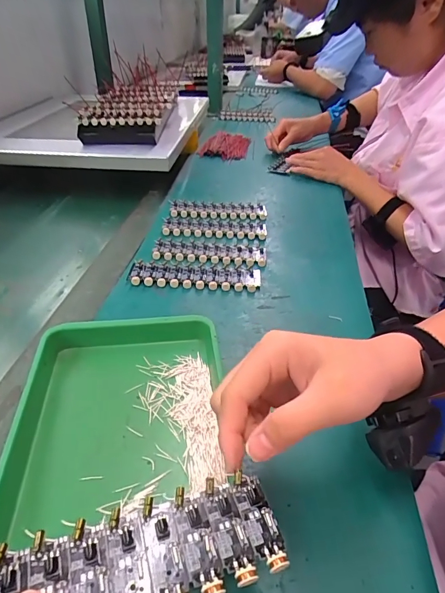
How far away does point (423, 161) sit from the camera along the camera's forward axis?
22.63 inches

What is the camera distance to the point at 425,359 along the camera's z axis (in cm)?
25.5

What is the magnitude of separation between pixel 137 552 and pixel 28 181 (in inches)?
27.02

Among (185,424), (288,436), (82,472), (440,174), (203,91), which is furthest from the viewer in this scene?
(203,91)

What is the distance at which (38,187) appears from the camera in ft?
2.26

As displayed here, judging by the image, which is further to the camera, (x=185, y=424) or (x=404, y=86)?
(x=404, y=86)

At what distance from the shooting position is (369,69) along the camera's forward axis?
1.39m

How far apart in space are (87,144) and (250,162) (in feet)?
1.06

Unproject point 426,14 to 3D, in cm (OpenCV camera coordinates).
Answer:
(27.6, -38.2, 51.5)

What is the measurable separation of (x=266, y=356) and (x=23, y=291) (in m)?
0.39

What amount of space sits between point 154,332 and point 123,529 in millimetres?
221

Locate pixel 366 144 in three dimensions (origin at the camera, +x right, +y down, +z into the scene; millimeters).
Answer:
(291, -306, 767)

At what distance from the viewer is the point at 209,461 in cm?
28.4

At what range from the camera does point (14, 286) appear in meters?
0.49

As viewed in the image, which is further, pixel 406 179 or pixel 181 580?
pixel 406 179

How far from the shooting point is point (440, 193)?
564mm

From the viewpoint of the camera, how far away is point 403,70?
2.005 ft

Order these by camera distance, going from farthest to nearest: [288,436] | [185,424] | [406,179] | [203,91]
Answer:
1. [203,91]
2. [406,179]
3. [185,424]
4. [288,436]

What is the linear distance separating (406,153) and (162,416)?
582 mm

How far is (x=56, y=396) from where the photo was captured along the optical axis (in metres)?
0.33

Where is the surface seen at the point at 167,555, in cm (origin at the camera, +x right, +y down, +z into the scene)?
(-2.5, 11.6, 17.0)

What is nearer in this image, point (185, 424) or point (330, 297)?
point (185, 424)

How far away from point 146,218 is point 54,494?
1.401 ft
